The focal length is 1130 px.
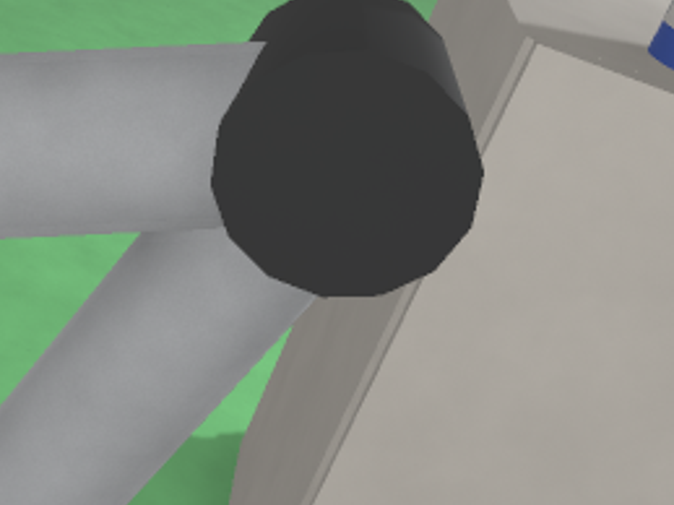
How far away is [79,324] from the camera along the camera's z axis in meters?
0.340

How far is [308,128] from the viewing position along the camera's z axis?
283mm

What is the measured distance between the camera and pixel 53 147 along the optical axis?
282 millimetres

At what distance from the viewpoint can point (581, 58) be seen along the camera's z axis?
453 millimetres

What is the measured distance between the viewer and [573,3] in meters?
0.571

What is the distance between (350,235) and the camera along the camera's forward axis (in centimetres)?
29.6
